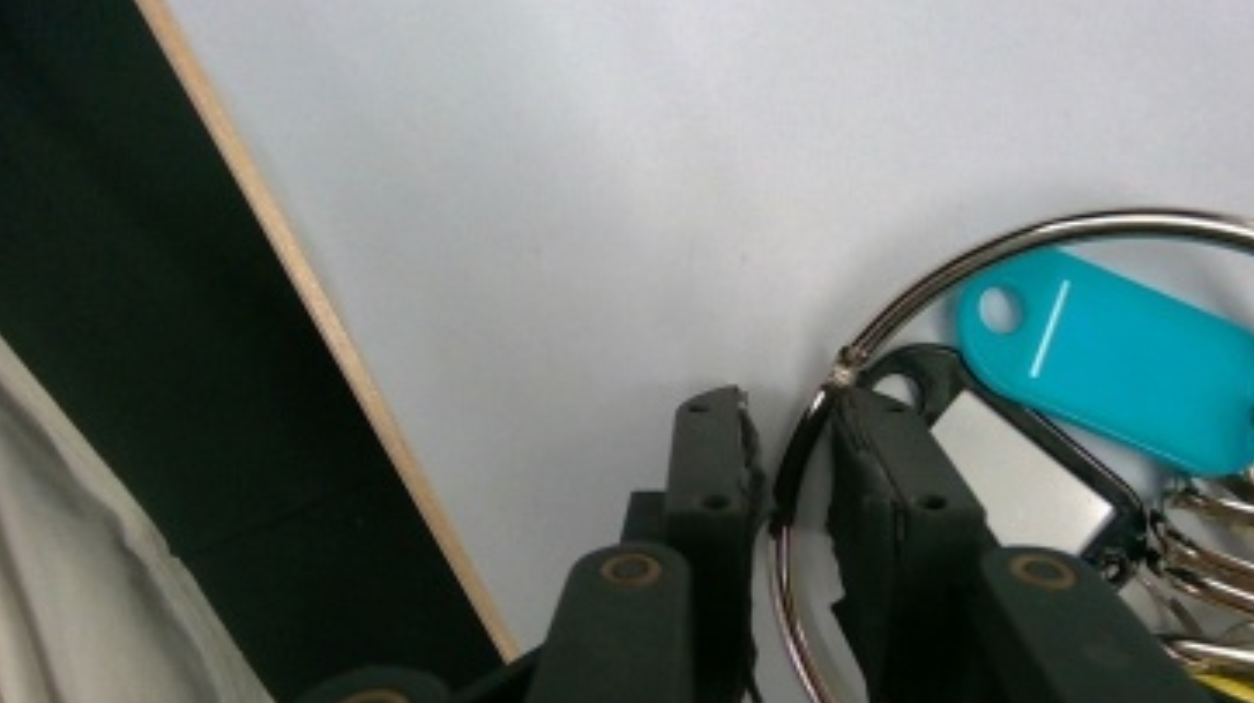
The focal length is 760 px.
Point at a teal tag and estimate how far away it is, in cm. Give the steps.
Pixel: (1117, 361)
Endpoints: (1092, 429), (1151, 289)
Apparent size = √((1151 − 1092)² + (429 − 289)²) = 152 px
True size ≈ 2.0 cm
Depth = focal length × true size / apparent size = 760 × 2.0 / 152 = 10.0 cm
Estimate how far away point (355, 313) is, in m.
0.11
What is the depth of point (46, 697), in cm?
17.2
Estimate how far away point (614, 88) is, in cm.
10.5
